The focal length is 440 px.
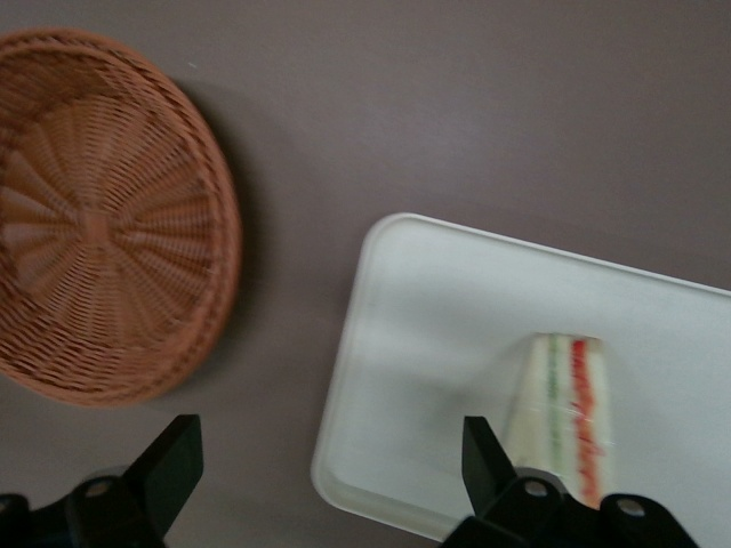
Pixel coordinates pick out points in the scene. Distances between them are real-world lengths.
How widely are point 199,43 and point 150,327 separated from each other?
24.2 cm

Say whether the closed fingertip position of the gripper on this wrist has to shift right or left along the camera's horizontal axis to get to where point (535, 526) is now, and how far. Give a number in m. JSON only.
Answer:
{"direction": "right", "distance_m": 0.046}

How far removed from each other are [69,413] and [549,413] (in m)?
0.445

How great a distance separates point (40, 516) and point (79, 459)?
423mm

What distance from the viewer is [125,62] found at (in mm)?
314

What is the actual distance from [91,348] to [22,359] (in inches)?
2.16

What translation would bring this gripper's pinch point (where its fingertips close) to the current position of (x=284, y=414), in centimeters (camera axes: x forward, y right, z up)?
(23.2, -6.3, -6.8)

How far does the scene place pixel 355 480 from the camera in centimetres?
39.2

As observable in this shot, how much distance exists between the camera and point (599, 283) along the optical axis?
1.087 feet

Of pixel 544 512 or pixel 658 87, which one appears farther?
pixel 658 87

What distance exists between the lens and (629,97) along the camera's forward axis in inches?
12.21

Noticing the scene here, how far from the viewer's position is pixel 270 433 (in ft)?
1.316

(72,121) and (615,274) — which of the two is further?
(72,121)

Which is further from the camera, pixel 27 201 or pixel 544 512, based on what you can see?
pixel 27 201

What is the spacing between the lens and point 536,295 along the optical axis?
341 millimetres

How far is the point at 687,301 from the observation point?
32.2 cm

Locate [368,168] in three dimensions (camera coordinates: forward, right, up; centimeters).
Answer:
(34.9, 0.0, 8.8)

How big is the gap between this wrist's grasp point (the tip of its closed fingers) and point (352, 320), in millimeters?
206

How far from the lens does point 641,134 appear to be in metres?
0.312

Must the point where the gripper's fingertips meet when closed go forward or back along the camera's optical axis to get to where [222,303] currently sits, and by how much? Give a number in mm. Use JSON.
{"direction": "forward", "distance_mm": 167}

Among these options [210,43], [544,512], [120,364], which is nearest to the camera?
[544,512]

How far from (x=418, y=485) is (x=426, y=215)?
9.14 inches

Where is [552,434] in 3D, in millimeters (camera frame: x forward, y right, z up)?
(303, 126, -106)

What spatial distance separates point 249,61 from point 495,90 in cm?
19.3

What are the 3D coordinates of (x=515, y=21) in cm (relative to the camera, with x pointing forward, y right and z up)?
(31.5, 10.5, 18.6)

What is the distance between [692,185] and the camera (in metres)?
0.312

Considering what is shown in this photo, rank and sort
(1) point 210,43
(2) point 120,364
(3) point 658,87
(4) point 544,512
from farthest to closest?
(2) point 120,364, (1) point 210,43, (3) point 658,87, (4) point 544,512
